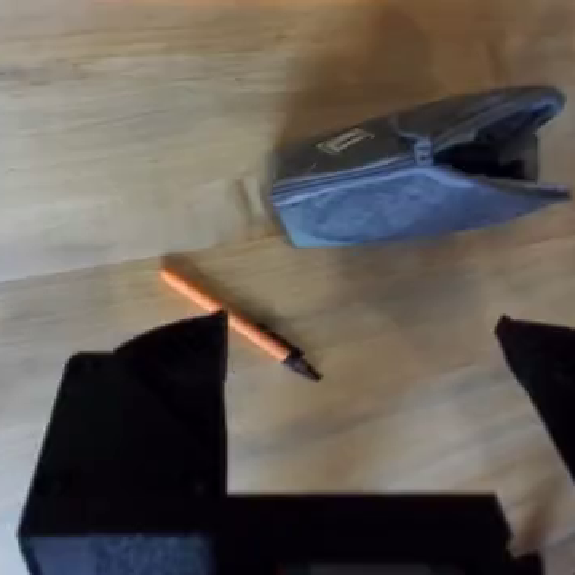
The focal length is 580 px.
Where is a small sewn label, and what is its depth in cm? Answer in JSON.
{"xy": [333, 146], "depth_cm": 41.1}
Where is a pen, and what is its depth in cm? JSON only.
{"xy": [264, 341], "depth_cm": 42.6}
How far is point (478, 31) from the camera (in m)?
0.512
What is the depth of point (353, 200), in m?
0.391
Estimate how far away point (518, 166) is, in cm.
47.6
